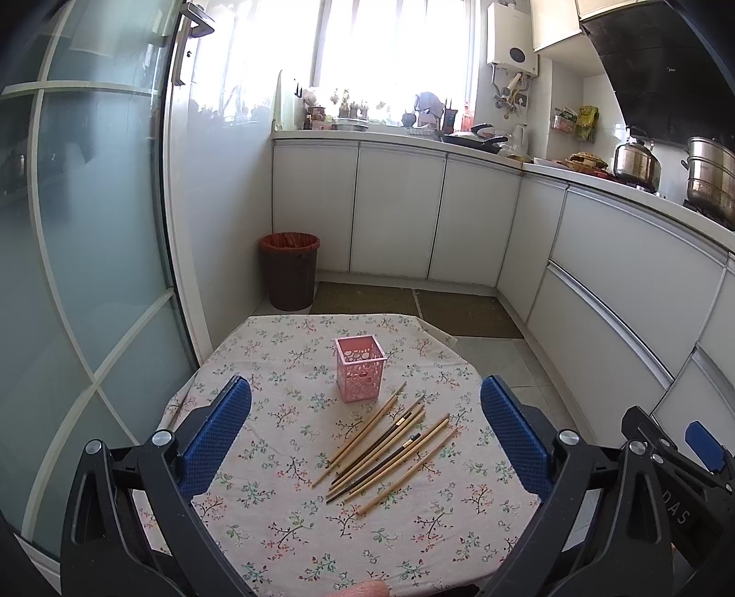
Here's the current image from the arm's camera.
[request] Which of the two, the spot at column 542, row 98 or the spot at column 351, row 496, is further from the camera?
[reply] The spot at column 542, row 98 lies farther out.
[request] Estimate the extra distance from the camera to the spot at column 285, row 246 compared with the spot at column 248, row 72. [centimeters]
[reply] 59.9 centimetres.
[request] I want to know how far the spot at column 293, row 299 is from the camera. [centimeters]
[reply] I'd estimate 123.0 centimetres.
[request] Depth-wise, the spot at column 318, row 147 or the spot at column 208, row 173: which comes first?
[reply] Going with the spot at column 208, row 173.
